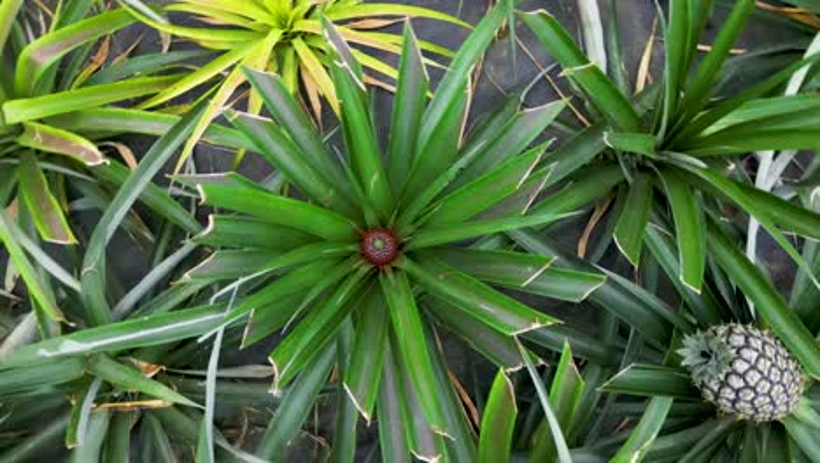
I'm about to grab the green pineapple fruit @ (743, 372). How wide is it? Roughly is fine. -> 0.1 m
